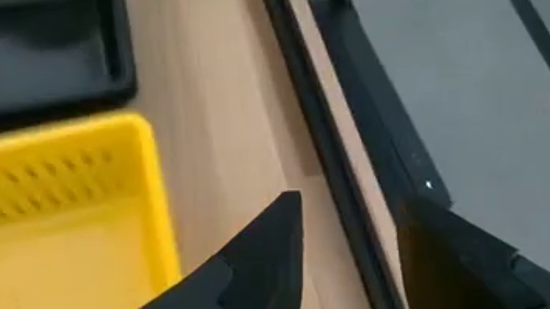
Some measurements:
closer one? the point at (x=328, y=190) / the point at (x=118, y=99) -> That's the point at (x=118, y=99).
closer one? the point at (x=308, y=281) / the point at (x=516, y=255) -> That's the point at (x=516, y=255).
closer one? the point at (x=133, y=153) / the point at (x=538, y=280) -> That's the point at (x=538, y=280).
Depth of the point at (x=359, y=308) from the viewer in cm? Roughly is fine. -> The point at (x=359, y=308) sits about 38 centimetres away.
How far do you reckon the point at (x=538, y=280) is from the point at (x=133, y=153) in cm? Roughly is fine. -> Just about 17 centimetres.
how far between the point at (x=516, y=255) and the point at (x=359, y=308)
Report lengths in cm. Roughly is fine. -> roughly 33 centimetres
